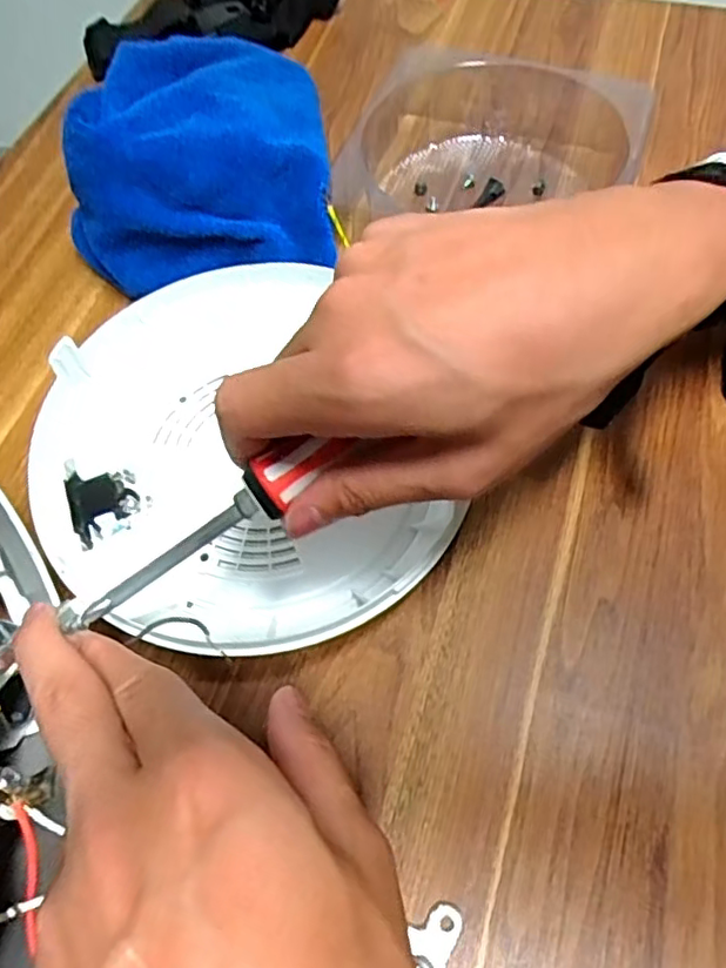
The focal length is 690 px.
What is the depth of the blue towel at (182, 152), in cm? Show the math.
Opposite edges: (65, 168), (329, 168)
Real size ≈ 15.3 cm
Size in the image = 329 − 65 = 264 px
Distance = focal length × real size ÷ size in the image = 690 × 15.3 ÷ 264 = 40.0 cm
